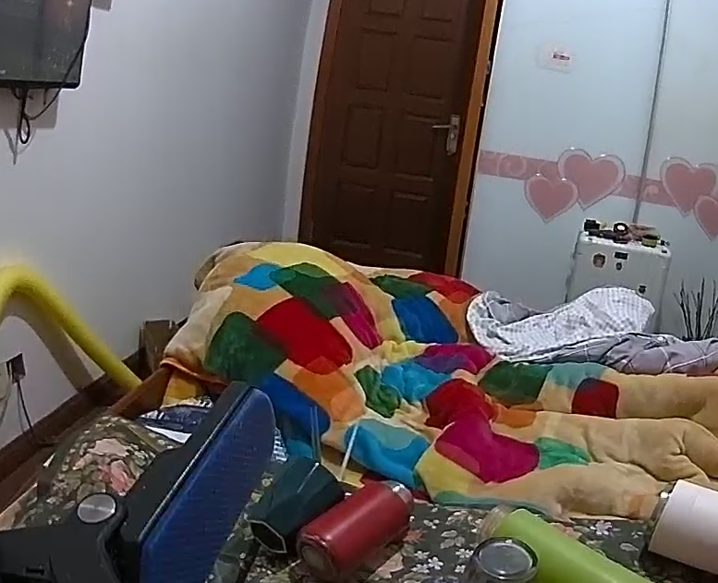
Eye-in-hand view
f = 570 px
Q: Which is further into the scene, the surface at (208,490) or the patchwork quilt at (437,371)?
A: The patchwork quilt at (437,371)
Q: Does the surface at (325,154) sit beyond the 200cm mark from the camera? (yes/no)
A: Yes
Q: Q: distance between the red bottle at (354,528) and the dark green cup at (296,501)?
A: 6.1cm
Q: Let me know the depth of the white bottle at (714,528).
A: 42.7cm
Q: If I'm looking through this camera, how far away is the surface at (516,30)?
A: 208.0cm
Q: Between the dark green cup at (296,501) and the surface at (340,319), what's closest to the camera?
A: The dark green cup at (296,501)
